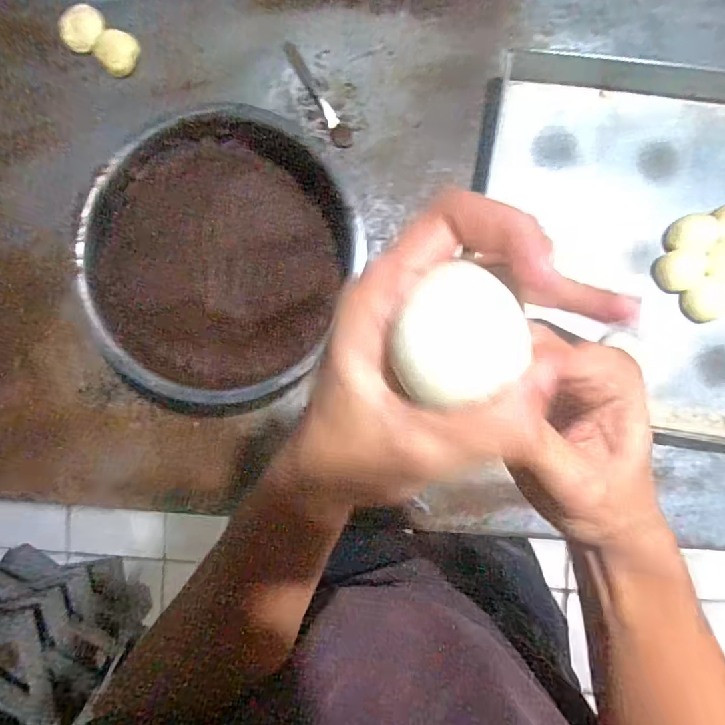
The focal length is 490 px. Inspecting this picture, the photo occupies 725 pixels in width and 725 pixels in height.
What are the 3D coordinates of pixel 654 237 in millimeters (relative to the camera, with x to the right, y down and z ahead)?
(432, -184, 719)

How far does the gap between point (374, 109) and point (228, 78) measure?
21.3cm

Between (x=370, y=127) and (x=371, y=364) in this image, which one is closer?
(x=371, y=364)

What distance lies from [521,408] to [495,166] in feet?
2.107

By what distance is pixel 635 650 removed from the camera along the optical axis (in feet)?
0.870

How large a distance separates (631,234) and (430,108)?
0.354 meters

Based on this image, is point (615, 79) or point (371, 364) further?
point (615, 79)

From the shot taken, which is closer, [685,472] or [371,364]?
[371,364]

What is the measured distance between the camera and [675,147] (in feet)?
2.206

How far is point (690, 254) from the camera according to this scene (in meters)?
0.642

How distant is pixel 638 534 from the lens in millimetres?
238

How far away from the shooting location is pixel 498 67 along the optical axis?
2.252 feet

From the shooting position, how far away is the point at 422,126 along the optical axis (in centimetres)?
70.8

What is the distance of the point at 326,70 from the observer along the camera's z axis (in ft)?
2.322

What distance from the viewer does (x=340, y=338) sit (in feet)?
0.589

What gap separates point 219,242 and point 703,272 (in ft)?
2.108

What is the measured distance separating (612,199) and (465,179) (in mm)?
227

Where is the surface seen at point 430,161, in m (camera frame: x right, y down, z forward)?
(0.098, -0.290, 0.703)

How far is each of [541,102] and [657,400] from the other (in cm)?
46.2

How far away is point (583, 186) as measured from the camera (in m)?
0.722

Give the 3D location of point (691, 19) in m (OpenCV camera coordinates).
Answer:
(0.462, -0.481, 0.681)
